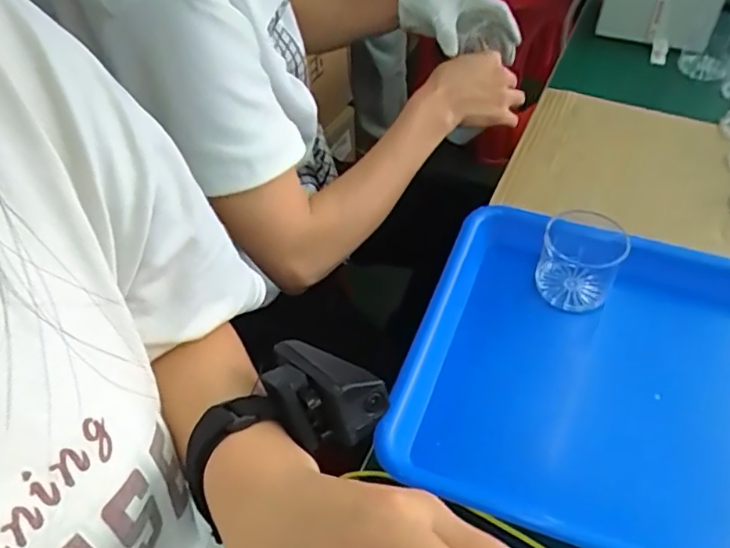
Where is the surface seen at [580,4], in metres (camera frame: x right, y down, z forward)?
(0.274, -0.343, 0.756)

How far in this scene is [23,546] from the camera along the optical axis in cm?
21.7

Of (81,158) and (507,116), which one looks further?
(507,116)

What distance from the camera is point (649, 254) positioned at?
0.45 meters

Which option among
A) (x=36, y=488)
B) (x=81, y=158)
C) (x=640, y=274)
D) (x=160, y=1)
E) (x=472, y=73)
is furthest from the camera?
(x=472, y=73)

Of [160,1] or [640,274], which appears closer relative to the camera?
[160,1]

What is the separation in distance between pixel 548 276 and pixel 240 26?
29.1 cm

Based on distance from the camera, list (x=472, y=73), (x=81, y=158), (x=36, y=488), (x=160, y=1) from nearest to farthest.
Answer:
(x=36, y=488) < (x=81, y=158) < (x=160, y=1) < (x=472, y=73)

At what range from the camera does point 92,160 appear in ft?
0.84

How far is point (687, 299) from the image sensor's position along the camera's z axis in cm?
46.5

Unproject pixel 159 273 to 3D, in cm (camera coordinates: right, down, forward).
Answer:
(-10.3, 0.0, 30.5)

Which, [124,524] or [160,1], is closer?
[124,524]

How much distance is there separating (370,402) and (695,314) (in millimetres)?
325

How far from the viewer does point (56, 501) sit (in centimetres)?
22.8

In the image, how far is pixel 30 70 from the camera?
0.23 m

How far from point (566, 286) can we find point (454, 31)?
305 mm

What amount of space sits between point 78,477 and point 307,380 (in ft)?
0.33

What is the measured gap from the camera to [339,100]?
118.8cm

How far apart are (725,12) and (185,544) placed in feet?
2.42

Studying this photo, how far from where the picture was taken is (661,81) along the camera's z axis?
674mm

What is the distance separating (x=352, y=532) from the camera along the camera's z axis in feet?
0.61

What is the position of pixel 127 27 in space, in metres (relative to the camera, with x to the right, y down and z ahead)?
(-0.151, -0.157, 0.388)

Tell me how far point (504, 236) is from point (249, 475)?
31.5 centimetres
